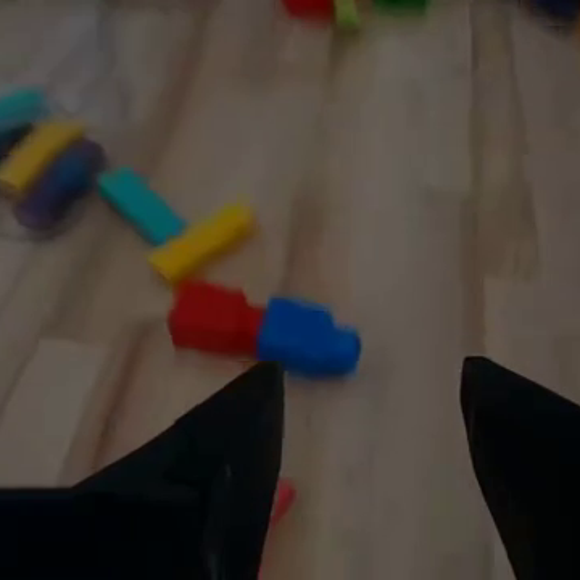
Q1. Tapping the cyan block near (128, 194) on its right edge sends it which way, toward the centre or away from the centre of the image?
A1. Away from the centre.

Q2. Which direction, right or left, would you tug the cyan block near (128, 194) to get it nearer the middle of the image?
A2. Right.

